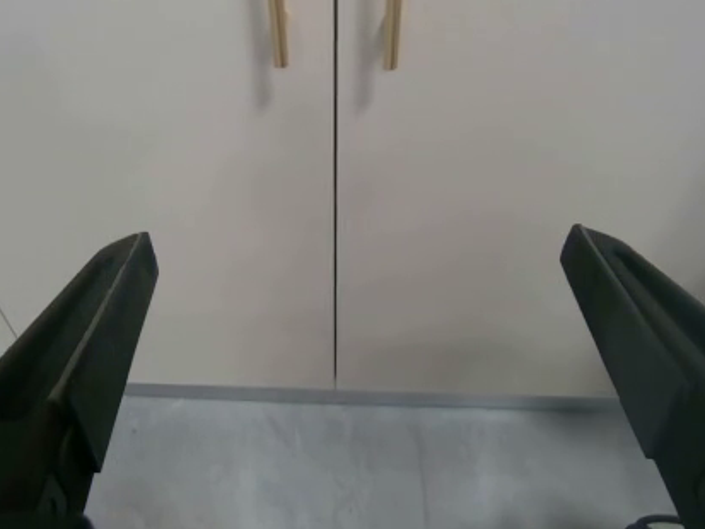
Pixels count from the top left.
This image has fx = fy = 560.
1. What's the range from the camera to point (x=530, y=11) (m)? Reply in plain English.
Relative to the camera, point (x=530, y=11) sits at a depth of 0.409m.
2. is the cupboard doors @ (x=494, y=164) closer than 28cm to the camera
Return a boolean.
false
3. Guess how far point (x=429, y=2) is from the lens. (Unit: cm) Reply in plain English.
The depth of point (x=429, y=2) is 40.3cm.
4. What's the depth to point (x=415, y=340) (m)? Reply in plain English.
The distance between the lens and point (x=415, y=340) is 0.658m.
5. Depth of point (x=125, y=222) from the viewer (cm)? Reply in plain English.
Point (x=125, y=222) sits 53.1cm from the camera.
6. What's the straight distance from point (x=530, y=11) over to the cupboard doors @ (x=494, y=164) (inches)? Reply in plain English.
A string stretched from point (x=530, y=11) to the cupboard doors @ (x=494, y=164) would measure 5.1in.
